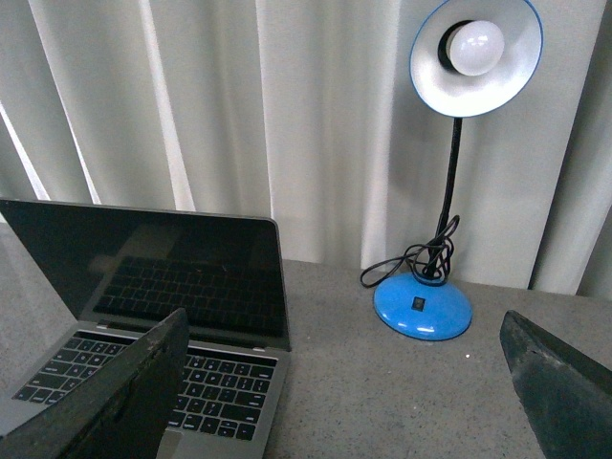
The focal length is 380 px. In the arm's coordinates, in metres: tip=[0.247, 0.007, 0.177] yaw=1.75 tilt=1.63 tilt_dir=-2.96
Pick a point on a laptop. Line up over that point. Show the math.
Laptop: pixel (226, 298)
Spot straight below the gripper: below the image
Gap right in the image ≈ -0.106 m
Gap up in the image ≈ 0.274 m
Image right, in the arm's axes = (cos(yaw), sin(yaw)) = (cos(1.75), sin(1.75)) = (-0.178, 0.984)
Image up, in the arm's axes = (-sin(yaw), cos(yaw)) = (-0.984, -0.178)
Move = gap right × image right + gap up × image up = -0.106 × (-0.178, 0.984) + 0.274 × (-0.984, -0.178) = (-0.251, -0.153) m
Goal = tip + move = (0.247, 0.007) + (-0.251, -0.153) = (-0.004, -0.146) m
Length of the move = √((-0.251)² + (-0.153)²) = 0.294 m
Lined up already (within 0.02 m)? 0.294 ≥ 0.02, so no
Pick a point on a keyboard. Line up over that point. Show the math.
Keyboard: pixel (224, 386)
Spot straight below the gripper: below the image
Gap right in the image ≈ -0.111 m
Gap up in the image ≈ 0.228 m
Image right, in the arm's axes = (cos(yaw), sin(yaw)) = (cos(1.75), sin(1.75)) = (-0.178, 0.984)
Image up, in the arm's axes = (-sin(yaw), cos(yaw)) = (-0.984, -0.178)
Move = gap right × image right + gap up × image up = -0.111 × (-0.178, 0.984) + 0.228 × (-0.984, -0.178) = (-0.205, -0.150) m
Goal = tip + move = (0.247, 0.007) + (-0.205, -0.150) = (0.042, -0.143) m
Length of the move = √((-0.205)² + (-0.150)²) = 0.254 m
Lined up already (within 0.02 m)? 0.254 ≥ 0.02, so no
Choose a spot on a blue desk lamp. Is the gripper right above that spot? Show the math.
Blue desk lamp: pixel (476, 48)
Spot straight below the gripper: below the image
Gap right in the image ≈ 0.153 m
Gap up in the image ≈ 0.319 m
Image right, in the arm's axes = (cos(yaw), sin(yaw)) = (cos(1.75), sin(1.75)) = (-0.178, 0.984)
Image up, in the arm's axes = (-sin(yaw), cos(yaw)) = (-0.984, -0.178)
Move = gap right × image right + gap up × image up = 0.153 × (-0.178, 0.984) + 0.319 × (-0.984, -0.178) = (-0.341, 0.094) m
Goal = tip + move = (0.247, 0.007) + (-0.341, 0.094) = (-0.094, 0.101) m
Length of the move = √((-0.341)² + 0.094²) = 0.354 m
Lined up (within 0.02 m)? 0.354 ≥ 0.02, so no
